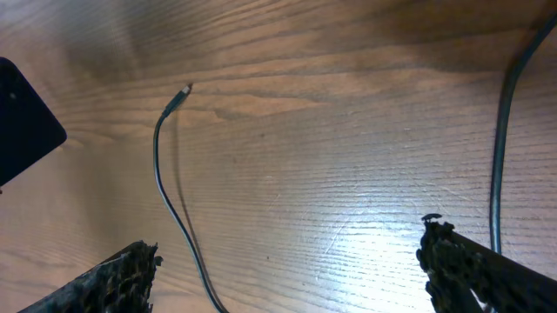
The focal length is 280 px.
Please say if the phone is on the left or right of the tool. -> left
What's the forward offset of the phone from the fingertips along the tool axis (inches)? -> 5.1
